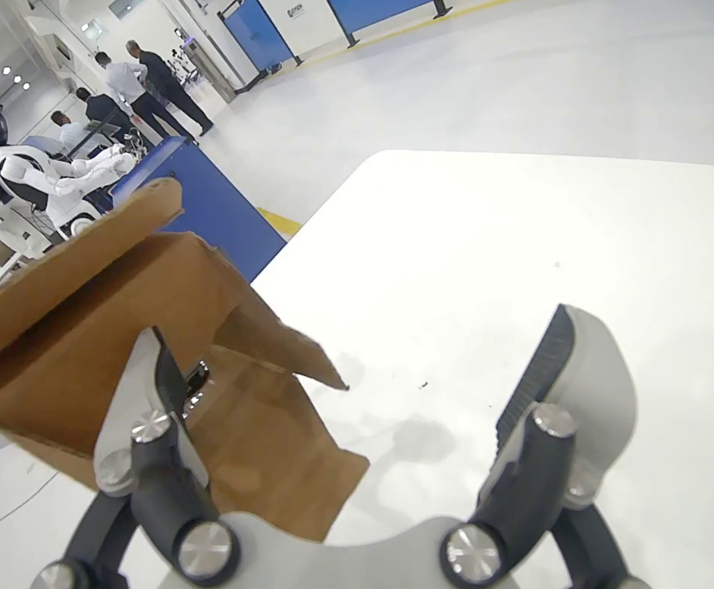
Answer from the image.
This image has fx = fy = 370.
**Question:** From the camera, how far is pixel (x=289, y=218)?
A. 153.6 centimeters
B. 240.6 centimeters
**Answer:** B

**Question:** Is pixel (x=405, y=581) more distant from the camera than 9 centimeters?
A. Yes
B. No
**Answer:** B

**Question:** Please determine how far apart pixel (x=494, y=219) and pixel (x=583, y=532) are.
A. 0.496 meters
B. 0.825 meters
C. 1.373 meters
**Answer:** A

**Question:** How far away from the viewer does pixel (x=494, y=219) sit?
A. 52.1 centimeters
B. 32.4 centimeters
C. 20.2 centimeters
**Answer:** A

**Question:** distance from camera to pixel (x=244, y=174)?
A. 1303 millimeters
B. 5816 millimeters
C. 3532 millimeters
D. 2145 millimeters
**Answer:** C

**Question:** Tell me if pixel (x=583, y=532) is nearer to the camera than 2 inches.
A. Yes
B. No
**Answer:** B

